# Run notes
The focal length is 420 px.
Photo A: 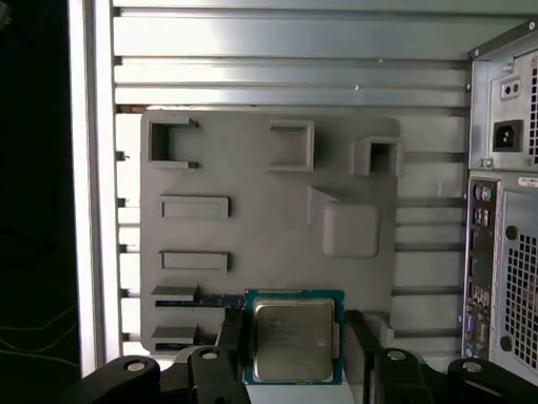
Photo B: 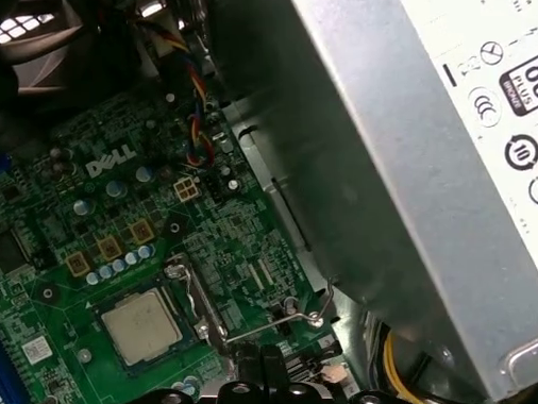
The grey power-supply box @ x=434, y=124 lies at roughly 8.2 centimeters from the camera.
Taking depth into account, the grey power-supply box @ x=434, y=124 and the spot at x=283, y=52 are 4.1 centimeters apart.
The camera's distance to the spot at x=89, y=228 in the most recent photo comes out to 21.3 centimeters.
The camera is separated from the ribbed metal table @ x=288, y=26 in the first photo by 34.6 centimeters.
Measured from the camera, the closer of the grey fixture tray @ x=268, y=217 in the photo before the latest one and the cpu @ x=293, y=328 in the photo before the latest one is the cpu.
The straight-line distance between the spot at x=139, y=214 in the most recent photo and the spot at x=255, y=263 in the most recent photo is 6.5 centimeters.
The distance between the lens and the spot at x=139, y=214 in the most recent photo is 21.5 centimeters.
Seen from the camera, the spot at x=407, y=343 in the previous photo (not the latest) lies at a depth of 37.4 centimeters.
